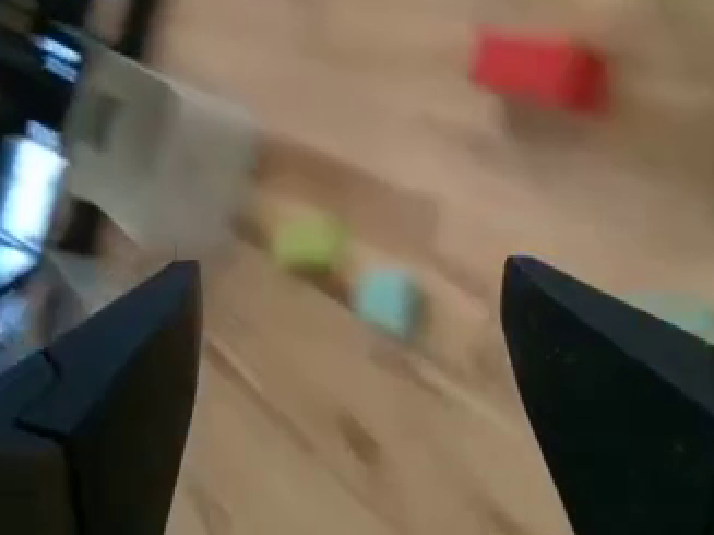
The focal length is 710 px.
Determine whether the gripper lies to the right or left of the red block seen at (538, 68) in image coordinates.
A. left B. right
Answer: A.
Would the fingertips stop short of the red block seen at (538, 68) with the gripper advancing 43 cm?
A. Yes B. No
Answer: B.
